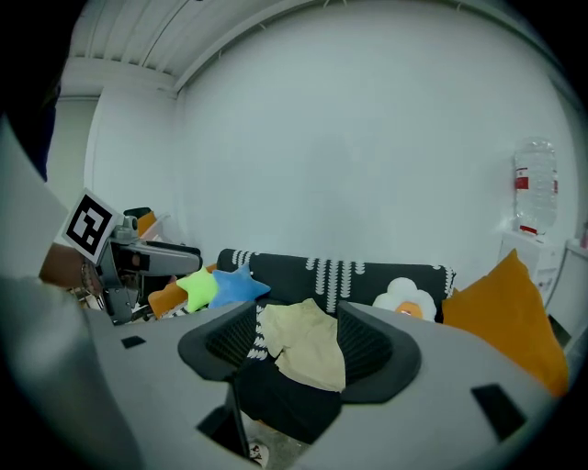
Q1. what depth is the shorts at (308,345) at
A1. 465 millimeters

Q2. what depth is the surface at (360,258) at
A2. 670 millimeters

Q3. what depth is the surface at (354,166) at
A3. 588 millimeters

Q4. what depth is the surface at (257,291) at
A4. 771 millimeters

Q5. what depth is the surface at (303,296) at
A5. 734 millimeters

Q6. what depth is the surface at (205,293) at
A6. 695 millimeters

